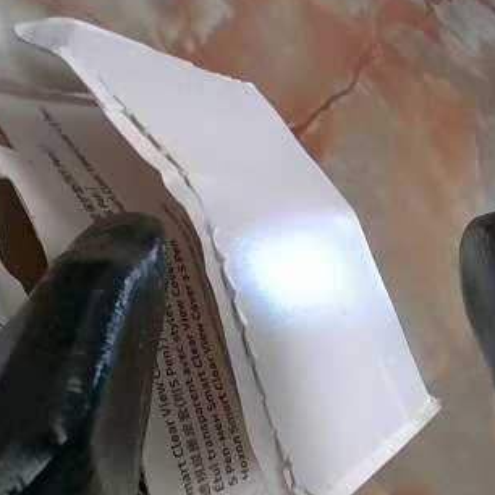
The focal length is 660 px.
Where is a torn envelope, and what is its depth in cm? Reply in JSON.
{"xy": [290, 392], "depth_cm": 10.6}
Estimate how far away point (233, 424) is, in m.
0.110
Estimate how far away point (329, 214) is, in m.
0.147
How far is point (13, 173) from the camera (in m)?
0.114
